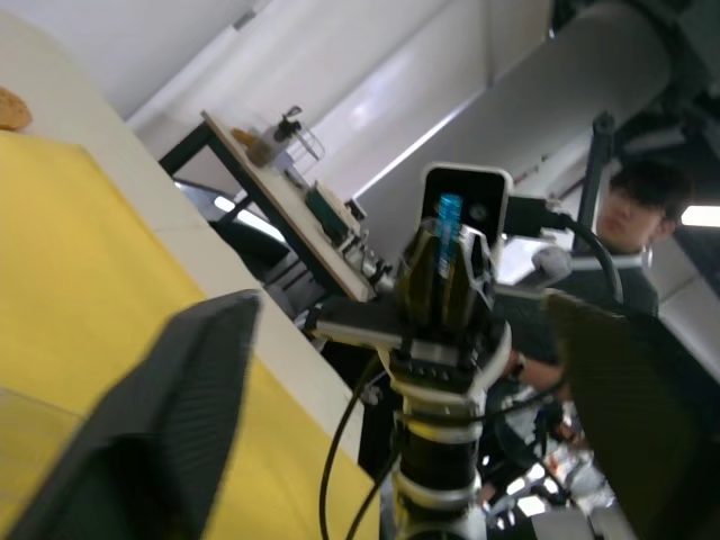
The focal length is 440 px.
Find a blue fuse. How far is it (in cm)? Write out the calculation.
Location: (451, 203)
Edges: (444, 277), (450, 195)
Size in pixels = √((450 − 444)² + (277 − 195)²) = 82 px
Physical size ≈ 3.2 cm
Distance from the camera = focal length × physical size / size in pixels = 440 × 3.2 / 82 = 17.2 cm
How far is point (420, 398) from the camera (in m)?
0.235
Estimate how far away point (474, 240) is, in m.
0.191
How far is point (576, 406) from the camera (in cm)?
9.1
